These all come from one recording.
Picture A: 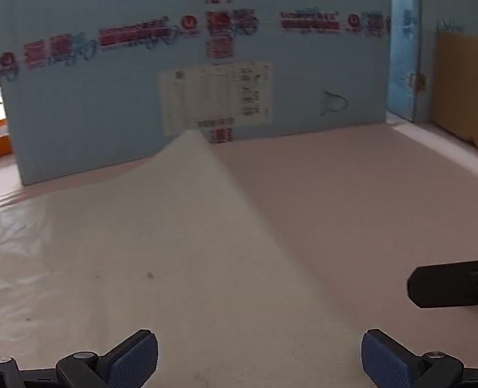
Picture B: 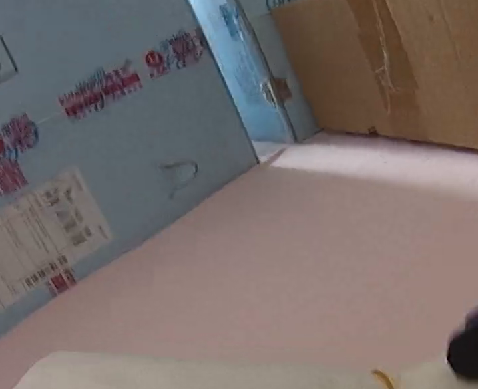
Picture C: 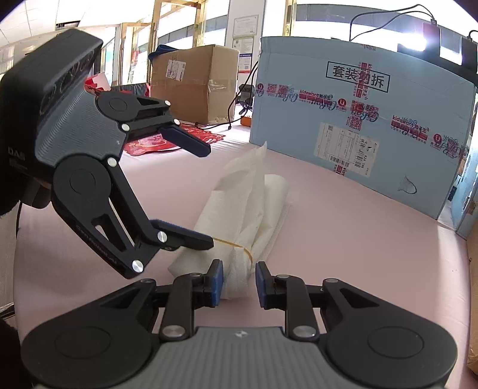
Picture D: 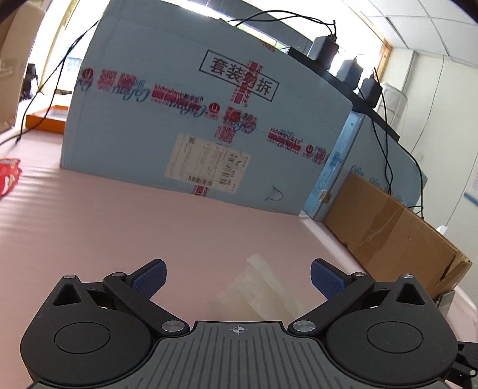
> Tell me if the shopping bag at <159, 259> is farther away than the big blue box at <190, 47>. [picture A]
no
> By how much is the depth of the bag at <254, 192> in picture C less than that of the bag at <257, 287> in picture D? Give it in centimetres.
3.3 centimetres
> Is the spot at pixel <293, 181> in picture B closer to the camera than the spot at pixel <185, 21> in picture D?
no
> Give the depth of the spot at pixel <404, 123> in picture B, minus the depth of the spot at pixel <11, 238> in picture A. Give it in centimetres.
12.3 centimetres
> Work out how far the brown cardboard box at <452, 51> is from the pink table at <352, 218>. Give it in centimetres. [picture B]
~14.1 centimetres
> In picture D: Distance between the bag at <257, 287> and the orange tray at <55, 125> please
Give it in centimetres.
~52.2 centimetres
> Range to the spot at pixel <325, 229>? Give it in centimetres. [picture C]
~25.8 centimetres
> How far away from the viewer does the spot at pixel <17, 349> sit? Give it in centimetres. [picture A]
~17.3 centimetres
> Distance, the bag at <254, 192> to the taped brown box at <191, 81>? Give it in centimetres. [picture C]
~65.9 centimetres
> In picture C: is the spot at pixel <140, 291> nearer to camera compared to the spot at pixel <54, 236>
yes
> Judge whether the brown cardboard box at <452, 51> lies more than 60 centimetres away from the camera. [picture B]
no
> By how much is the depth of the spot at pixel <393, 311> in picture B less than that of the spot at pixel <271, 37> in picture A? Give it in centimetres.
17.6 centimetres
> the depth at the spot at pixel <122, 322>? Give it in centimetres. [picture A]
~19.2 centimetres
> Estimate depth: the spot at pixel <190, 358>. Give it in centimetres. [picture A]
~16.7 centimetres
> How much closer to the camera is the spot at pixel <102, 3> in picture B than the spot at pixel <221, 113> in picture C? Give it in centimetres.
30.6 centimetres
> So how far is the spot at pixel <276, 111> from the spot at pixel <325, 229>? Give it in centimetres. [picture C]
~32.7 centimetres
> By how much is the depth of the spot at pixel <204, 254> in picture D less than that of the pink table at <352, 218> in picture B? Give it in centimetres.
8.9 centimetres
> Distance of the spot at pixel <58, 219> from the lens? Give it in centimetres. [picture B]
~41.5 centimetres
